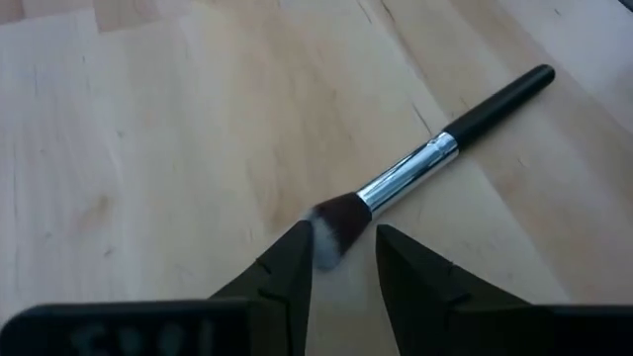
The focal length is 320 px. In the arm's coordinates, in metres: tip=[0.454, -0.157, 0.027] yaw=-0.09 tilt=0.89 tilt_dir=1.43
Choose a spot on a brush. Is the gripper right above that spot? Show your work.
Brush: at (339, 218)
Where the gripper would land: (349, 236)
Error right in the picture ≈ -0.004 m
Error up in the picture ≈ 0.006 m
Picture right, in the arm's axes = (cos(yaw), sin(yaw)) = (cos(-0.09), sin(-0.09)) = (0.996, -0.090)
Picture up, in the arm's axes = (-sin(yaw), cos(yaw)) = (0.090, 0.996)
Move = error right * picture right + error up * picture up = -0.004 * (0.996, -0.090) + 0.006 * (0.090, 0.996) = (-0.003, 0.006) m
Goal = tip + move = (0.454, -0.157) + (-0.003, 0.006) = (0.451, -0.151) m
Length of the move = sqrt((-0.003)^2 + 0.006^2) = 0.007 m
Lined up (within 0.02 m)? 0.007 < 0.02, so yes
